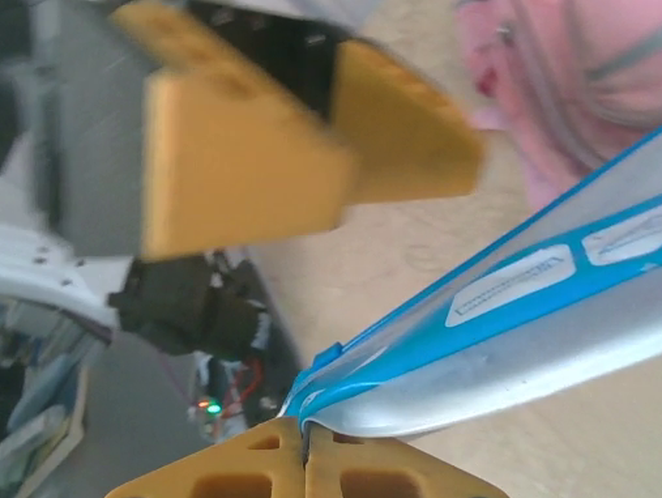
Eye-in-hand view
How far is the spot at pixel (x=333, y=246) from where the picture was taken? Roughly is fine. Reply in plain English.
I'd say 50 cm.
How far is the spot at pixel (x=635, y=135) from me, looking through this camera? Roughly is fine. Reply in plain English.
Approximately 27 cm.
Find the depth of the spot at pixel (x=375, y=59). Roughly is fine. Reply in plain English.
I'd estimate 17 cm.
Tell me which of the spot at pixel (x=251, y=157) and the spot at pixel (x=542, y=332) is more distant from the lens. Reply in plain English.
That would be the spot at pixel (x=251, y=157).
